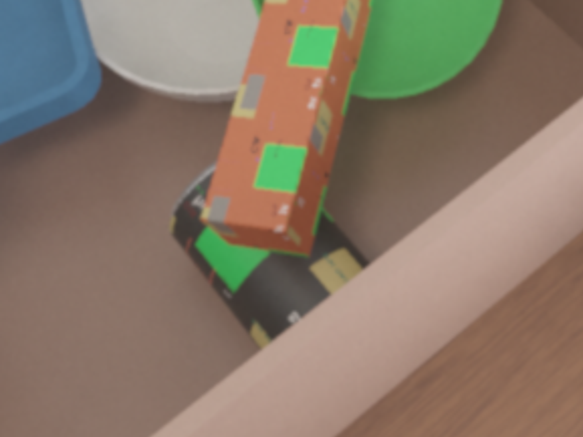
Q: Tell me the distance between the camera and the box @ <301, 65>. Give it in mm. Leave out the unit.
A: 464
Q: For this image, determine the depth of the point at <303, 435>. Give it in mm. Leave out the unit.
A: 467
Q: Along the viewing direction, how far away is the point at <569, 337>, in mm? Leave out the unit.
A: 547
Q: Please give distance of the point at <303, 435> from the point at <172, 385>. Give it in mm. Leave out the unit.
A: 108
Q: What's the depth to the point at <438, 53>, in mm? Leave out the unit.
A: 545
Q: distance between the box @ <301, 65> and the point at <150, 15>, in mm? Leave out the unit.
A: 202
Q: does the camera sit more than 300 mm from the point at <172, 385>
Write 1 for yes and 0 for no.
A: 1
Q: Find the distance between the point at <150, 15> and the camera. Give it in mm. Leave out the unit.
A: 630
